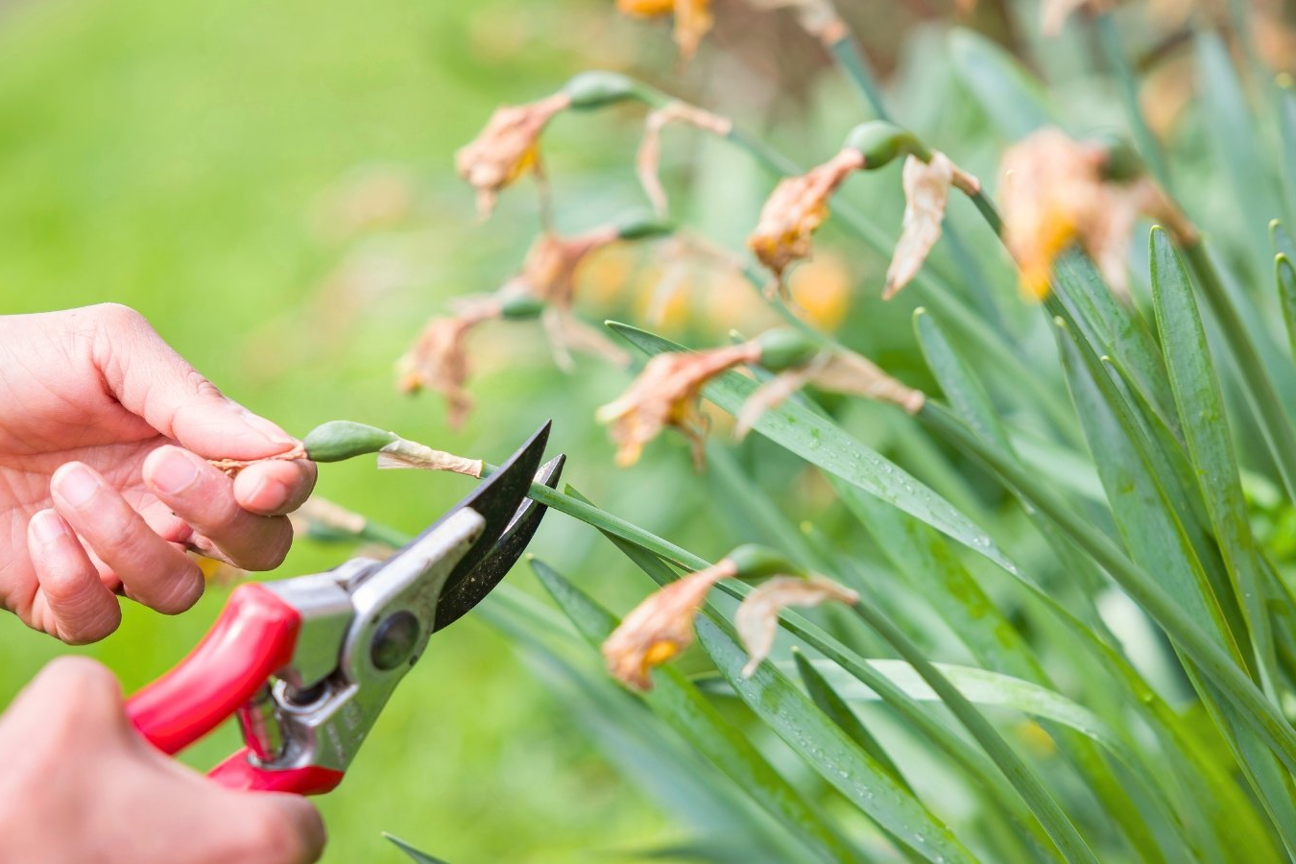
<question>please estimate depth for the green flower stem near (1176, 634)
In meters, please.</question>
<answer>0.464 meters</answer>
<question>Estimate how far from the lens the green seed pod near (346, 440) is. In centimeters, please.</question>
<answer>50.5 centimeters</answer>
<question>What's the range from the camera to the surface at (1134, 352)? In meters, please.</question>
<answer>0.532 meters</answer>
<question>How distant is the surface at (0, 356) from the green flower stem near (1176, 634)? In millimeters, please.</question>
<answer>395 millimeters</answer>
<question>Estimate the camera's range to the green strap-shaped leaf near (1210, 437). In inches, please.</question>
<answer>19.7 inches</answer>
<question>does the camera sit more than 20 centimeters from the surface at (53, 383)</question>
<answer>yes</answer>
